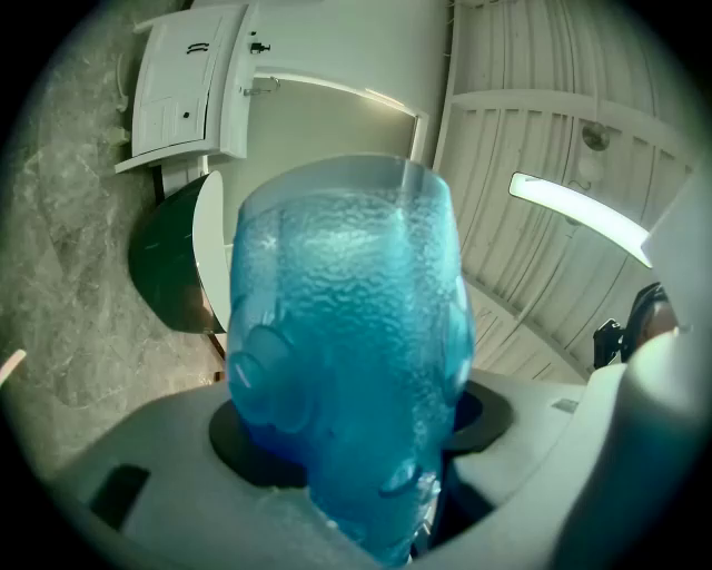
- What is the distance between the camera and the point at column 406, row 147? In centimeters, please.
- Somewhere near 160.5 cm.
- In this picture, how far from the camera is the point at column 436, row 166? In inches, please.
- 64.5 in from the camera.
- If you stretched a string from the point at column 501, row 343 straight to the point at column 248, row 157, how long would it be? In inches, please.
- roughly 126.1 in
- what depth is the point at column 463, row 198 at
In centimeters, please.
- About 163.5 cm from the camera.
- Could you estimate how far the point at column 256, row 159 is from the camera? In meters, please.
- Around 1.144 m.
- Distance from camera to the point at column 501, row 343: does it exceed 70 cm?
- Yep.
